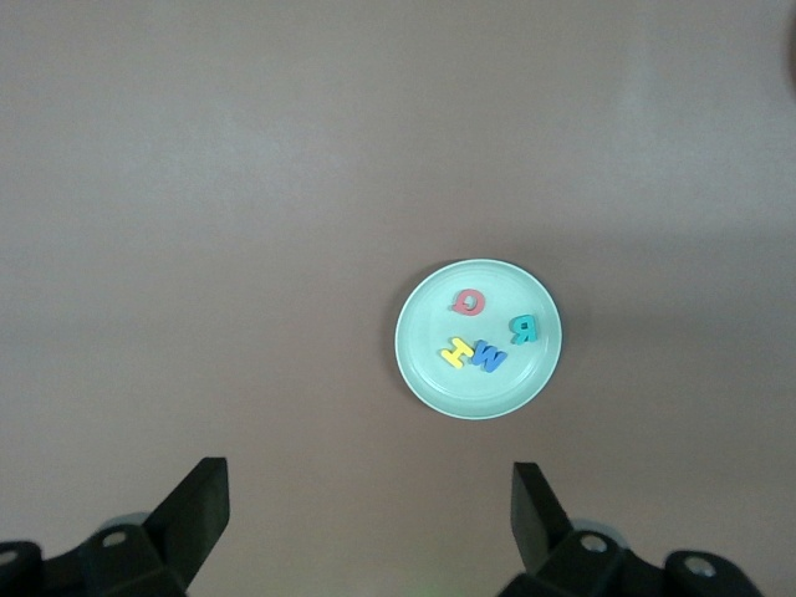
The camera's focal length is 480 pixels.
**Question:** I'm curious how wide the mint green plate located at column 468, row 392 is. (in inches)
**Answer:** Around 7.8 inches.

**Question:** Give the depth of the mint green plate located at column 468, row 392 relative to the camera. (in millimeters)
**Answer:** Around 609 millimeters.

